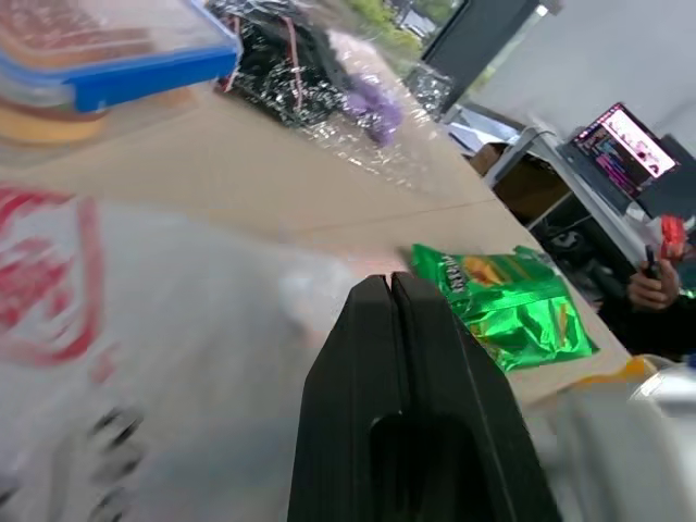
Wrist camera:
How far away from the viewer does the spot at pixel (476, 282) sit (centimetres)? 38.6
Tell me how much more distant the spot at pixel (312, 147) is than the spot at pixel (125, 99). (Unit: centimetres) 16.0
Could you estimate how far the spot at pixel (289, 83) is from the camera (centimetres)? 43.1
